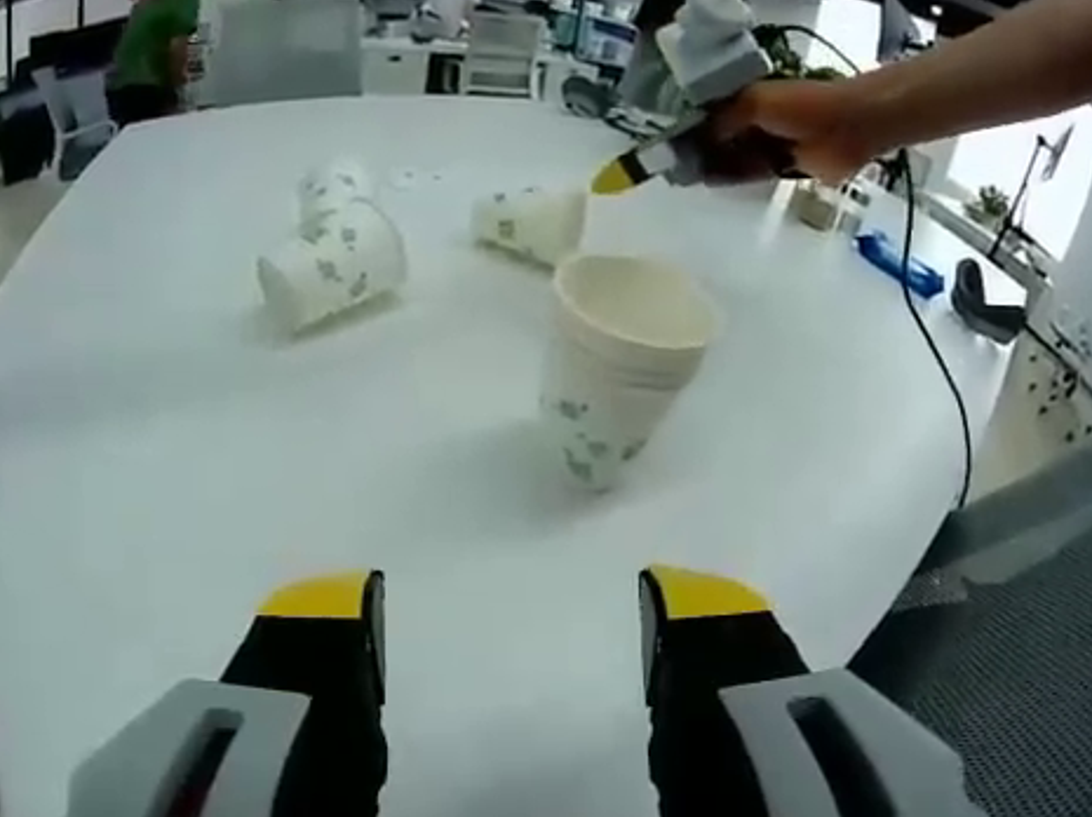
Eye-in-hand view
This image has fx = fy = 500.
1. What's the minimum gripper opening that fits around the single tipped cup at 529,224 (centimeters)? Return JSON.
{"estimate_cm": 6.5}
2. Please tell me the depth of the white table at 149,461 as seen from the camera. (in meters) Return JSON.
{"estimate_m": 0.217}
